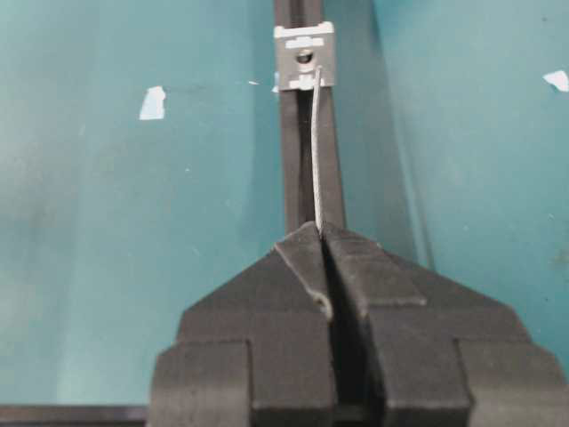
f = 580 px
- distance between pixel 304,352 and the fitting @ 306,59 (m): 0.142
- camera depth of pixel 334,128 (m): 0.203
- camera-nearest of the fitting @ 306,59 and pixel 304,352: pixel 304,352
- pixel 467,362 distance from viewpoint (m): 0.075
